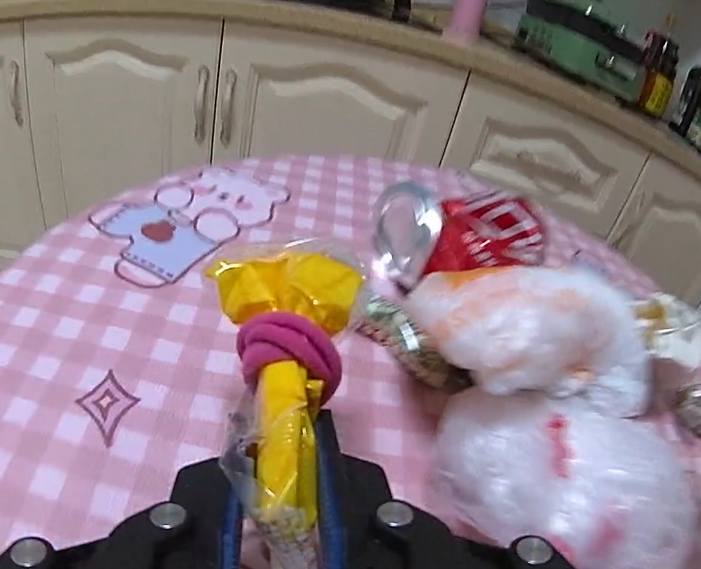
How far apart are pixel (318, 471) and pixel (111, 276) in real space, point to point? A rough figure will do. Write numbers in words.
Seventeen centimetres
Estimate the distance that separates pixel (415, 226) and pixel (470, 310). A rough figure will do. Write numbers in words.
Ten centimetres
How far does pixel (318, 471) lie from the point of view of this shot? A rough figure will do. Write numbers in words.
Nine centimetres
